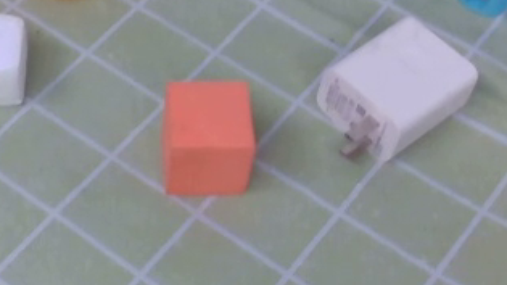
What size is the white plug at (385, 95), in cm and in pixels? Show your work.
Real span ≈ 6.3 cm
Edge pixels: (338, 127), (453, 50)
Span in pixels = √((453 − 338)² + (127 − 50)²) = 138 px
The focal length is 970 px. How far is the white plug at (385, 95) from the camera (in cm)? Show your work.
Distance = focal length × real span ÷ span in pixels = 970 × 6.3 ÷ 138 = 44.3 cm
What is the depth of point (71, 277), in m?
0.426
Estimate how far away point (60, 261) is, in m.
0.431
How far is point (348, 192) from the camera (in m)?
0.453
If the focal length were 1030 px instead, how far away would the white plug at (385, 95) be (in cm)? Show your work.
Distance = focal length × real span ÷ span in pixels = 1030 × 6.3 ÷ 138 = 47.0 cm
